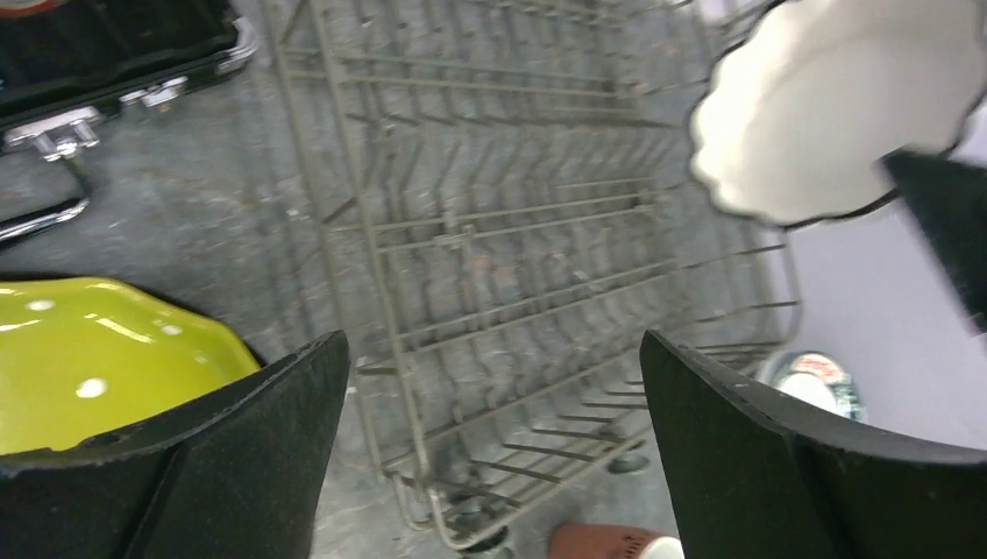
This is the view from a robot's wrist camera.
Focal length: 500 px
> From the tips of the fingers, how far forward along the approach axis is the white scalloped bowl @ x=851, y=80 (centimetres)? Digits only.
14.7
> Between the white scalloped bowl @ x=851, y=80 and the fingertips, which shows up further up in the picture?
the white scalloped bowl @ x=851, y=80
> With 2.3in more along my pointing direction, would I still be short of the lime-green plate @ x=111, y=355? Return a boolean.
false
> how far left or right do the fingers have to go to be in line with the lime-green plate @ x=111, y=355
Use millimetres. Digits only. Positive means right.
-165
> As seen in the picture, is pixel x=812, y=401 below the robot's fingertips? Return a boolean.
true
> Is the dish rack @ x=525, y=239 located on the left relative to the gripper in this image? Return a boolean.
false
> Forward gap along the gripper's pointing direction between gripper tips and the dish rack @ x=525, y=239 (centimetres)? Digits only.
20.4
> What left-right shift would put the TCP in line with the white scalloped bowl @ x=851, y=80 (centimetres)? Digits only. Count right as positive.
+17.3
